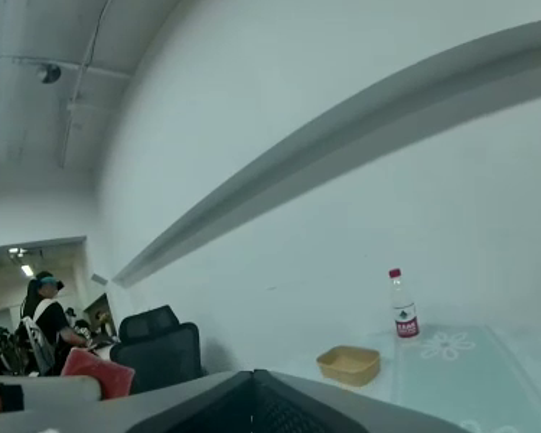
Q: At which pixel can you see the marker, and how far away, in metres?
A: I don't see a marker.
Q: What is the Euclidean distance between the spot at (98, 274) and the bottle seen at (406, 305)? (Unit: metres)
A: 3.00 m.
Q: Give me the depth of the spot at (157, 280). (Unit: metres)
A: 1.68 m.
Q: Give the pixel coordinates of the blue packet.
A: I can't find the blue packet in this picture.
